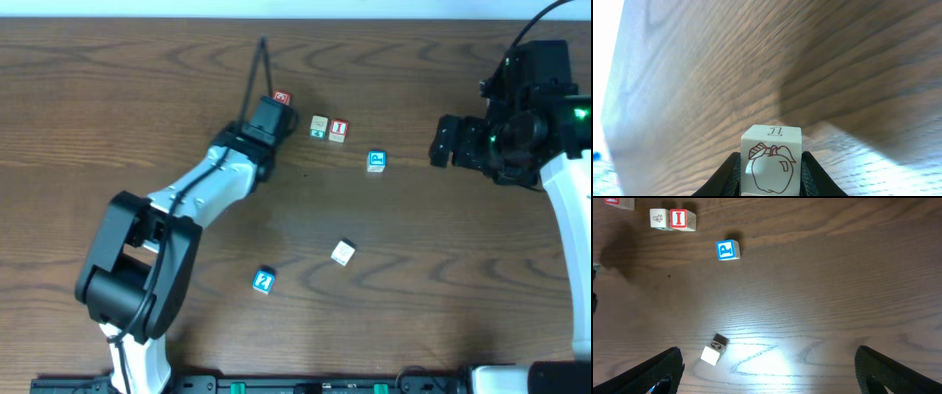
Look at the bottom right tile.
breadth of the pale cube at pixel (714, 349) - 3.3cm
the pale cube at pixel (714, 349) distance from viewpoint - 32.6cm
